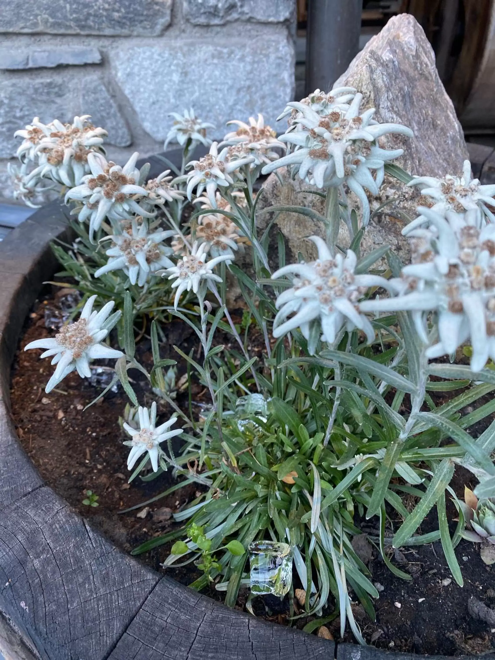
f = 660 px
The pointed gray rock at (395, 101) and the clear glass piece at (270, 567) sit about 37.5 cm from each other.
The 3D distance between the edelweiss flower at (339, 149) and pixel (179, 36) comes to 47.4 cm.
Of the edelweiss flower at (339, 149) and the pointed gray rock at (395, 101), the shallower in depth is the edelweiss flower.
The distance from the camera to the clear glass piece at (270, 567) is 42.5 cm.
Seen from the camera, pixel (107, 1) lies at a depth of 72.9 cm.
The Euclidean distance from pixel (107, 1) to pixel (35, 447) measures 50.3 cm.
